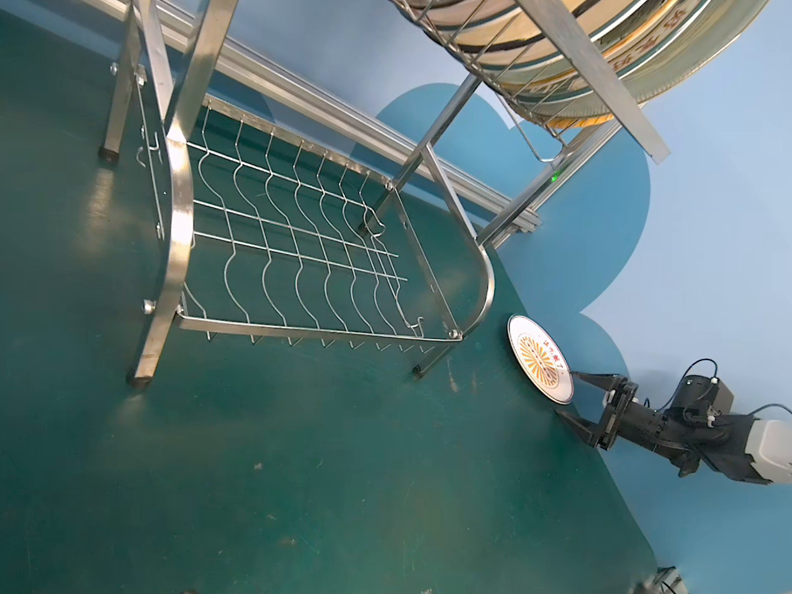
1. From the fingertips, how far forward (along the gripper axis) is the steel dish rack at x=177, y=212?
about 0.172 meters
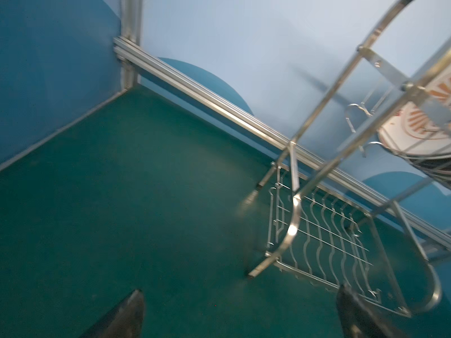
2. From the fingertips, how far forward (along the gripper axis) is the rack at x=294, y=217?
about 0.150 meters
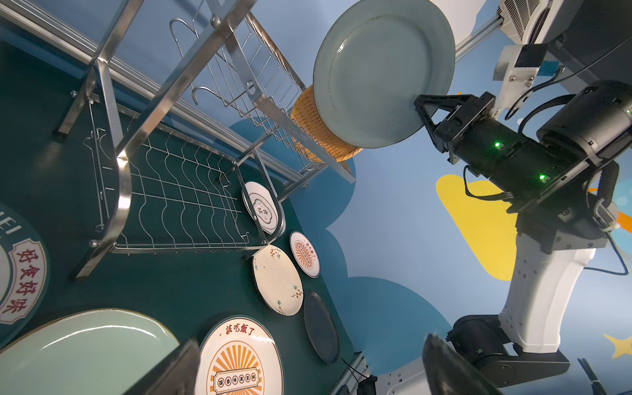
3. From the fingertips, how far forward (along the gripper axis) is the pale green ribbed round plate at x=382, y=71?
about 0.350 meters
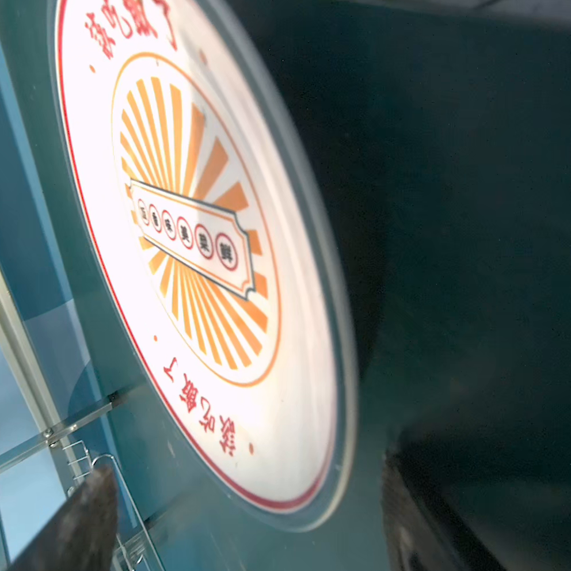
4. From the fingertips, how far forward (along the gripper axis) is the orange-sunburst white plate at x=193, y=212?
about 0.061 meters
